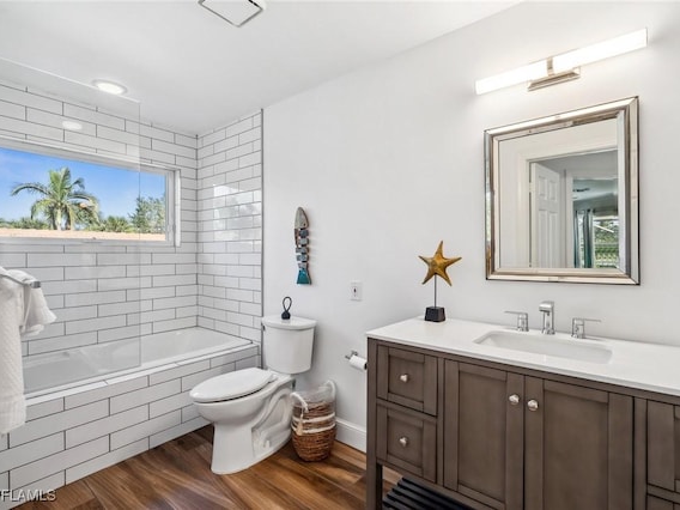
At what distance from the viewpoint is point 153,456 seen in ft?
7.35

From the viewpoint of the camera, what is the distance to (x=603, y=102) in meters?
1.45

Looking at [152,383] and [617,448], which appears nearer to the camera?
[617,448]

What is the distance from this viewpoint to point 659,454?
97 centimetres

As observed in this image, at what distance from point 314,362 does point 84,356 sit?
1.40 m

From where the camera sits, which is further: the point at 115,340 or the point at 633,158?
the point at 115,340

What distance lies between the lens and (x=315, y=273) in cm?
251

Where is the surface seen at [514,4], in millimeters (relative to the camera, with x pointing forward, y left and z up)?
(1660, -809, 1161)

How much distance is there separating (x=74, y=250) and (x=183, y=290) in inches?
46.1

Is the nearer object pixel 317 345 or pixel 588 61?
pixel 588 61

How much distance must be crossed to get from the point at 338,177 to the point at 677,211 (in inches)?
66.5

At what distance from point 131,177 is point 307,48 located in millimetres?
1551

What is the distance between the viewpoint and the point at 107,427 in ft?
7.04

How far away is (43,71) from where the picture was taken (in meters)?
2.30

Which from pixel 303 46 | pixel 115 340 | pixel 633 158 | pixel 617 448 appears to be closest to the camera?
pixel 617 448

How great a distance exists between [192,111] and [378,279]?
81.3 inches

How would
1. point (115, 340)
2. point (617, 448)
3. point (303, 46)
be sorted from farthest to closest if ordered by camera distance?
point (115, 340), point (303, 46), point (617, 448)

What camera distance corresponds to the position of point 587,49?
4.66 ft

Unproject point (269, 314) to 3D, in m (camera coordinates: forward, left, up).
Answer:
(2.82, 0.53, -0.45)

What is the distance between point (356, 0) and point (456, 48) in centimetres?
57

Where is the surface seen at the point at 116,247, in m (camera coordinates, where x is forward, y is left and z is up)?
(2.57, 1.51, 0.05)

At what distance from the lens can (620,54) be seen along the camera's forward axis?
140 cm

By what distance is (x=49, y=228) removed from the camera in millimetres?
2260
